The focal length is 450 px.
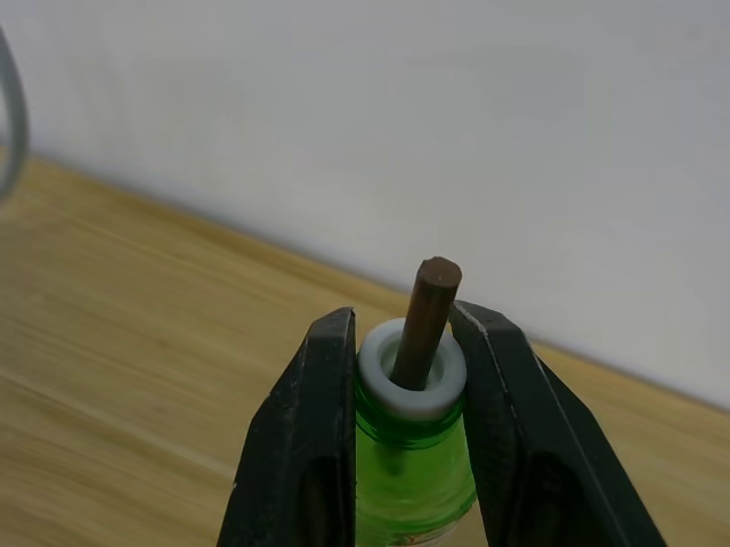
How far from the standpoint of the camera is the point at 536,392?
0.067 meters

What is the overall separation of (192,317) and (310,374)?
5.73 inches

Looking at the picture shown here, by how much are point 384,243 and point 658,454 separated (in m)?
0.153

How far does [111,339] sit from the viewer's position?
0.188 m

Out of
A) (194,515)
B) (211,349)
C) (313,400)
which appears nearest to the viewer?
(313,400)

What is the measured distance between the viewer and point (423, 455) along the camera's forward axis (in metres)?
0.086

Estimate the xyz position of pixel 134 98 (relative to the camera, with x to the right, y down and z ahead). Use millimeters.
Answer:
(-108, -84, 209)

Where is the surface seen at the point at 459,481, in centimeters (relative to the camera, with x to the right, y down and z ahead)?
(2.0, 4.3, 9.3)

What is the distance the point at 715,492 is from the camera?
18.5 cm

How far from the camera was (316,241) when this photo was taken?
0.232m

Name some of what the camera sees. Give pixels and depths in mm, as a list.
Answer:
- green liquid bottle (410, 486): 92 mm

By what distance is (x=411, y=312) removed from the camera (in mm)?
76

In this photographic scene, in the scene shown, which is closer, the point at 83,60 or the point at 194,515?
the point at 194,515

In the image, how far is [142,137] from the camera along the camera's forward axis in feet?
0.738

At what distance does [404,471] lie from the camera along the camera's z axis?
0.089 metres

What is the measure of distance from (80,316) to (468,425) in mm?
181

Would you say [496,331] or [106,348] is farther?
[106,348]

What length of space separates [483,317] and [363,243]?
14.0 cm
